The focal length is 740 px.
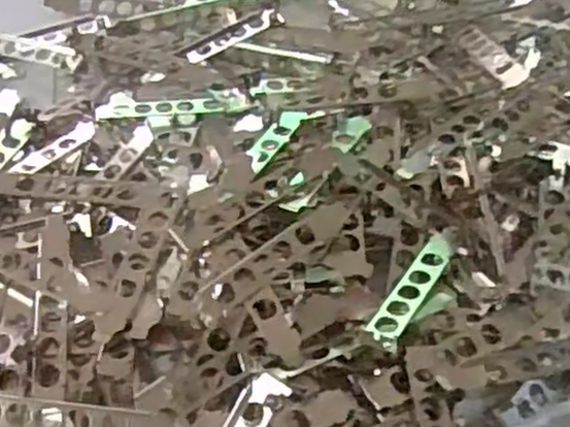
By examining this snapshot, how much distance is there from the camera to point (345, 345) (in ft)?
1.357

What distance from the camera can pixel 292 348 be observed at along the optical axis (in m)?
0.397

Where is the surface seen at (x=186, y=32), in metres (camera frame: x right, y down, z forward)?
(-0.083, -0.151, 0.626)

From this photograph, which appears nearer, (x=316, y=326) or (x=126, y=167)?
(x=316, y=326)

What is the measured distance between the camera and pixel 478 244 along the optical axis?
48.3 cm

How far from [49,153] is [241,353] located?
20.9cm

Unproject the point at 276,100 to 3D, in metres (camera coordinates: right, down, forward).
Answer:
(-0.007, -0.081, 0.546)

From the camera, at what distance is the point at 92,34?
0.594 m

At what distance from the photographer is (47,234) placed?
1.416ft

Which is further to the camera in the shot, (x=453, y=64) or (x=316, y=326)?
(x=453, y=64)

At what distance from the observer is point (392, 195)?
0.484 metres

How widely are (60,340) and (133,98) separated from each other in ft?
0.776

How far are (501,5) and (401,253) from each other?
0.303 meters

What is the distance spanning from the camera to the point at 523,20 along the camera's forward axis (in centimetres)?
65.0

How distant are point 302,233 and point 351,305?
0.052 meters

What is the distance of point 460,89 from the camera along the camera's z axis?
571 mm

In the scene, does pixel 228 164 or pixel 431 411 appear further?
pixel 228 164

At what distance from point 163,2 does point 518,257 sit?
372mm

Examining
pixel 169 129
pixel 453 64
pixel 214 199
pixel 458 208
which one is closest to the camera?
pixel 214 199

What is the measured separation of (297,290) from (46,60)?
30.7cm

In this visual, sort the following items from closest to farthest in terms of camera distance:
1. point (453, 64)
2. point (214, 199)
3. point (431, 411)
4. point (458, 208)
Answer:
point (431, 411) < point (214, 199) < point (458, 208) < point (453, 64)

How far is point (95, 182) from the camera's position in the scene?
1.563ft

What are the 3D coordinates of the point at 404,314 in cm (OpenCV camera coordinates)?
(6.5, 5.6, 41.6)
